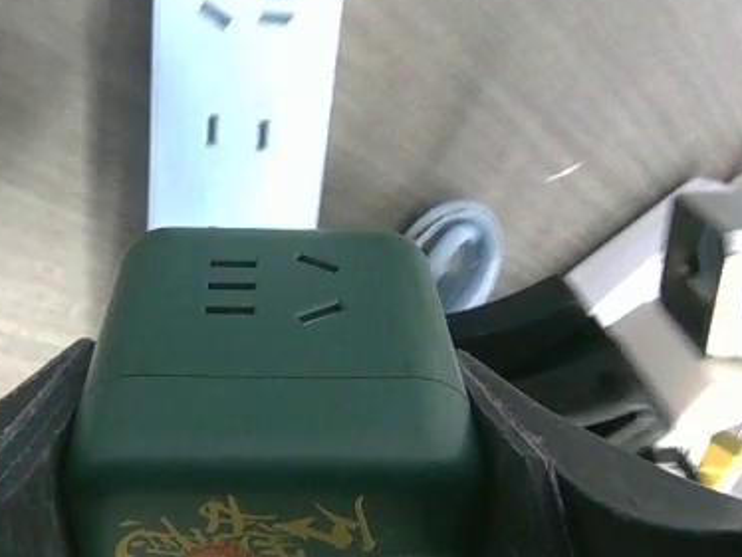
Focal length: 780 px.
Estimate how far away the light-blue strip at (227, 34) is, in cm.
19.7
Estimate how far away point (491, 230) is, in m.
0.33
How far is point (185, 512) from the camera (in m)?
0.10
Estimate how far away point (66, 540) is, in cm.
10.1
